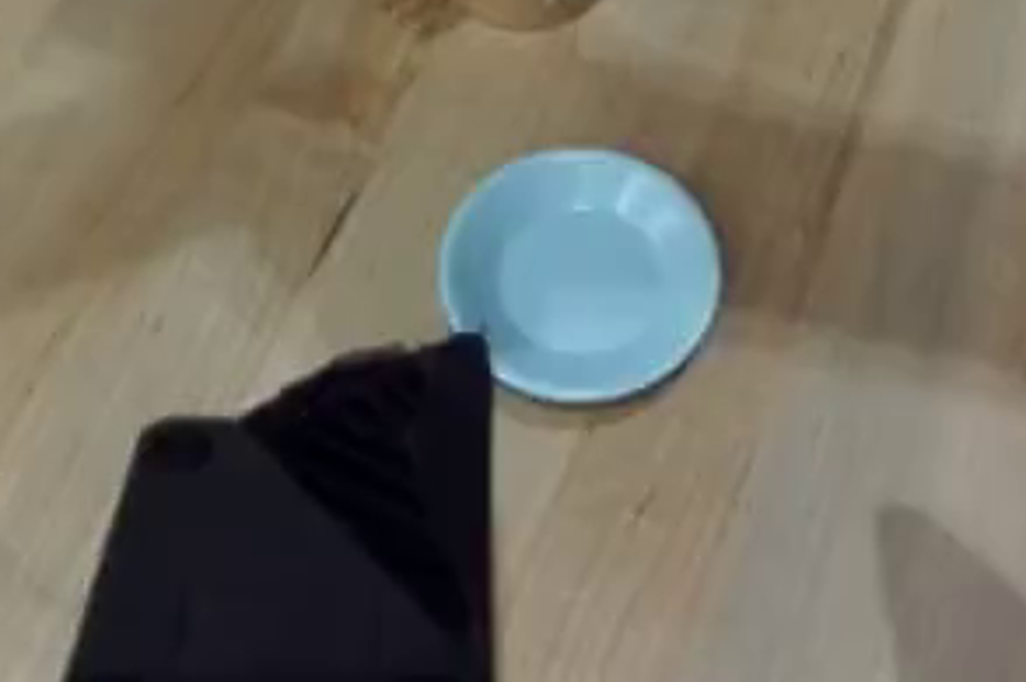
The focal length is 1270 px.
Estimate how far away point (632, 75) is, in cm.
39.9
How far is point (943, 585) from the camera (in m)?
0.325
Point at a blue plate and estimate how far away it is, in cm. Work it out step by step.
Location: (579, 243)
Opposite edges: (439, 276), (719, 276)
Span in the image = 719 - 439 = 280 px
Physical span ≈ 7.8 cm
Depth = focal length × physical span / span in the image = 1270 × 7.8 / 280 = 35.4 cm
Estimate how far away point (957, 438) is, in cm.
34.2
